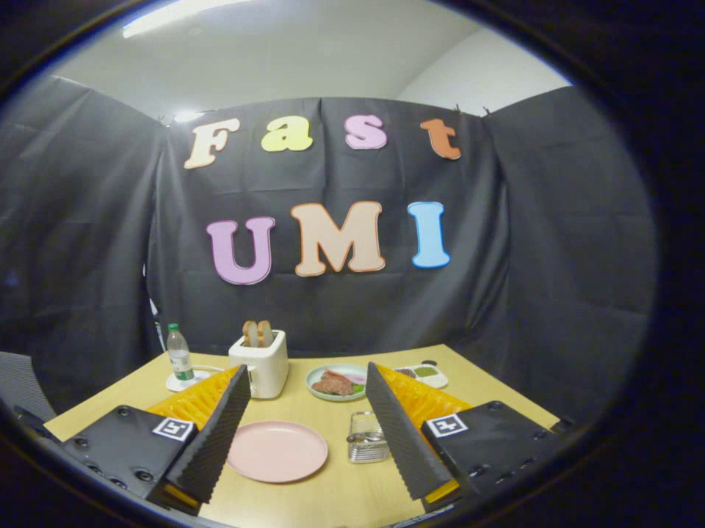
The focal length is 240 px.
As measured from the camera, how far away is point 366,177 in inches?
36.80

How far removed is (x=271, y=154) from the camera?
895 mm

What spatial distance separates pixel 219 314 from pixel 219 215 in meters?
0.480

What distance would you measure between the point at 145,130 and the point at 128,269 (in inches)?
34.37

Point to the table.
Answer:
[343, 499]

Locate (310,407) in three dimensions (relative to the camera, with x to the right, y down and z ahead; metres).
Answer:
(-0.090, 0.415, 0.497)

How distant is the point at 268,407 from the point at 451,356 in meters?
0.652

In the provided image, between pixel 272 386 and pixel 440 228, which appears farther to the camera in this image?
pixel 440 228

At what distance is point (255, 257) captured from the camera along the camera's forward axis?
2.911ft

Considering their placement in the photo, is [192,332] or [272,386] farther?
[192,332]

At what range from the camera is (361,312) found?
3.066 ft

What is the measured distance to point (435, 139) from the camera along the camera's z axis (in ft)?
3.192

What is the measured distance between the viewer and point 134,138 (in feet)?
2.091

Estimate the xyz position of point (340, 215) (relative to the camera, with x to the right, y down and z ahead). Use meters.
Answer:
(-0.043, -0.219, 0.922)

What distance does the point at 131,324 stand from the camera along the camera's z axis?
66.7cm

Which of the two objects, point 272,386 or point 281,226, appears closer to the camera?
point 272,386

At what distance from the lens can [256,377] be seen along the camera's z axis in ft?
1.600

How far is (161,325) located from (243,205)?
73.2 cm
